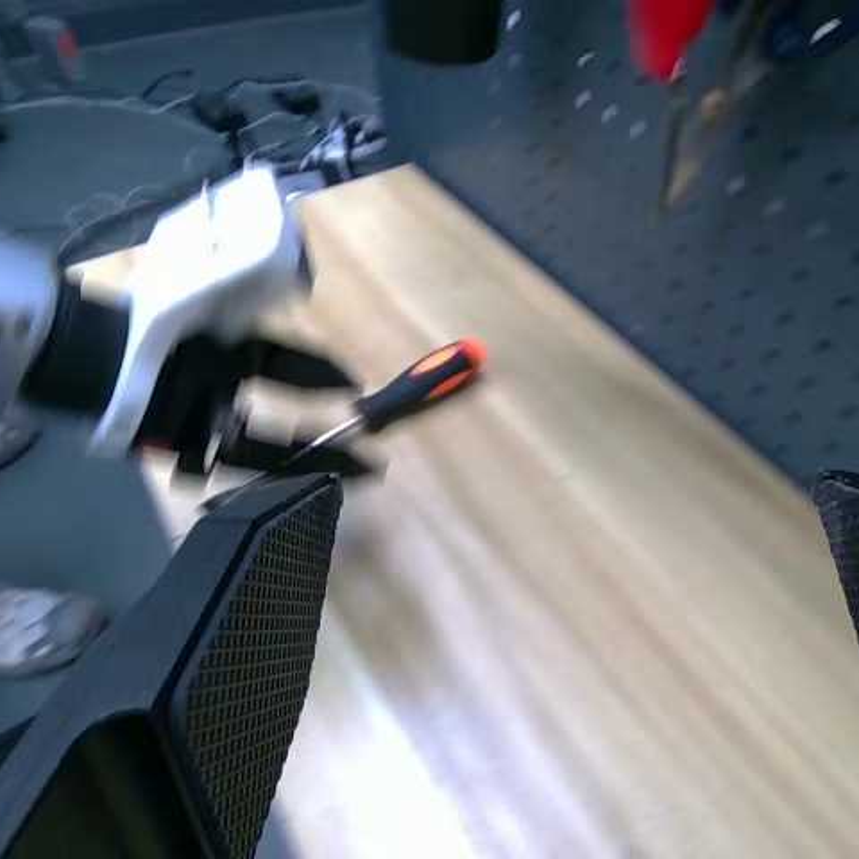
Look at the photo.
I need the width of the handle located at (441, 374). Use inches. 1.0 inches
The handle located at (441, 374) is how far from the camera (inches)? 16.6 inches
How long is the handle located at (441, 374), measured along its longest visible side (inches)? 3.5 inches
